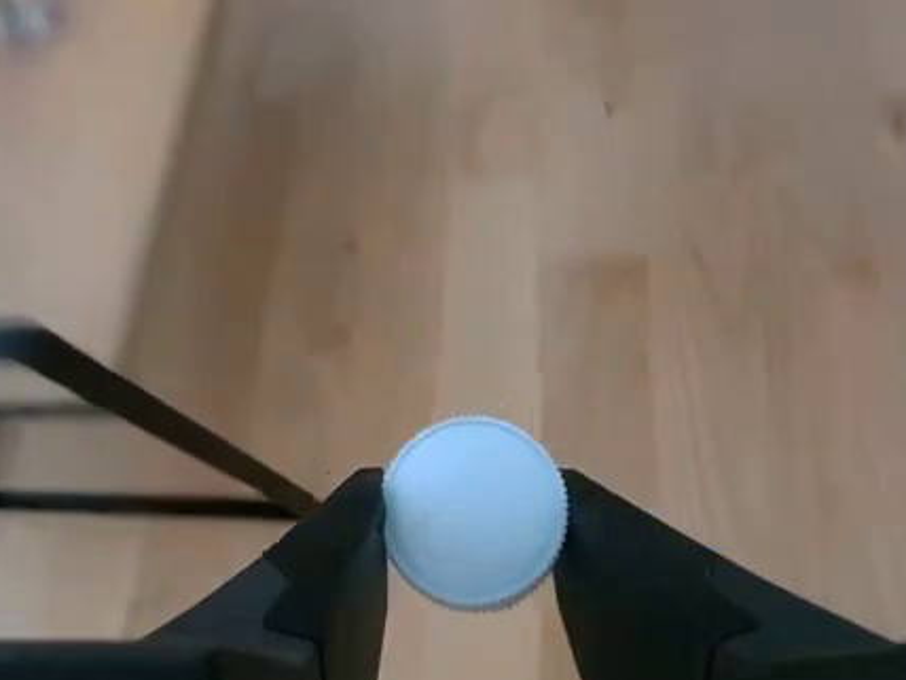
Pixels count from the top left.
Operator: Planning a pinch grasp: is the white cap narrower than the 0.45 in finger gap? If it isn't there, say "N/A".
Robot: no
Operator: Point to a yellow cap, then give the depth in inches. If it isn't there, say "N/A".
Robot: N/A
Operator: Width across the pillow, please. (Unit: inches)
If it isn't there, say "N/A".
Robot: N/A
